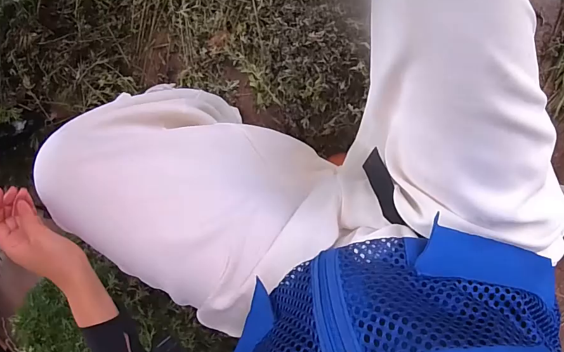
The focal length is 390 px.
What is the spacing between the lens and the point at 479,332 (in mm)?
203

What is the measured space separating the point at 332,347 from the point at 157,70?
820mm

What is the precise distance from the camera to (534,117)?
264mm

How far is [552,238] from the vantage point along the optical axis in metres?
0.316

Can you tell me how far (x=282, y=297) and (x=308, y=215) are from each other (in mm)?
152

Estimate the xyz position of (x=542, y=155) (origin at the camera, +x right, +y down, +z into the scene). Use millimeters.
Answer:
(223, -21, 282)

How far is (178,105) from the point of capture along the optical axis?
0.564 metres

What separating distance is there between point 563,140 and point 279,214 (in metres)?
0.592

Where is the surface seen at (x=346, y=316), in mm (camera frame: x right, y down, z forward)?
(39, 90, 237)

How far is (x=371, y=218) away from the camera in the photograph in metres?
0.413

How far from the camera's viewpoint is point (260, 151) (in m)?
0.525

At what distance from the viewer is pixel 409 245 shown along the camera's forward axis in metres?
0.292

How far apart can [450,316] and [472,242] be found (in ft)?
0.341

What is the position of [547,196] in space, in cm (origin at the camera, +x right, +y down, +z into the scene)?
(24.4, 1.7, 30.1)

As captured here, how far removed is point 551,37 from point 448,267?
0.594 m

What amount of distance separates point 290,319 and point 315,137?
0.492 m

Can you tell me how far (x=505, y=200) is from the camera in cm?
28.2

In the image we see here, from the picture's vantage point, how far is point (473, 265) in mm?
277
